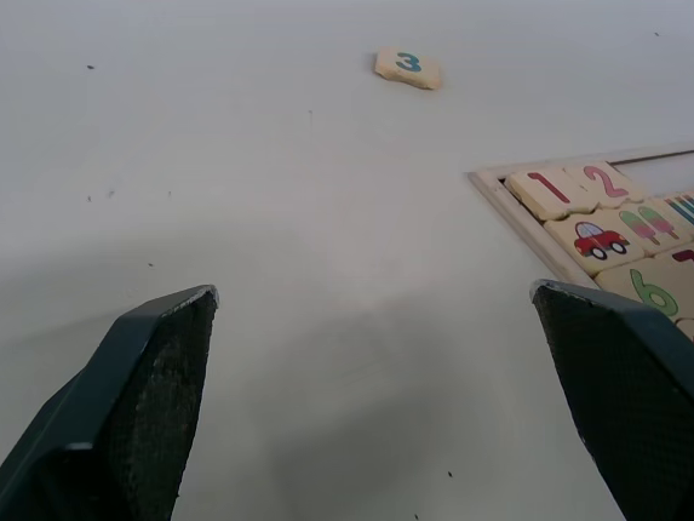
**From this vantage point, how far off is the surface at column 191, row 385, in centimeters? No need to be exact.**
8cm or so.

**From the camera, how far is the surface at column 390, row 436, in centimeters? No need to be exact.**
Its depth is about 12cm.

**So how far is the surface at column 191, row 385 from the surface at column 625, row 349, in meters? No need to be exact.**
Close to 0.07m.

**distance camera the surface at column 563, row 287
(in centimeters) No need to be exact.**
10cm from the camera.

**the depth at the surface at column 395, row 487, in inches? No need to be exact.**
The camera is 4in from the surface at column 395, row 487.

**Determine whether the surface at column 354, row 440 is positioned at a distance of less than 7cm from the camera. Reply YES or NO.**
NO

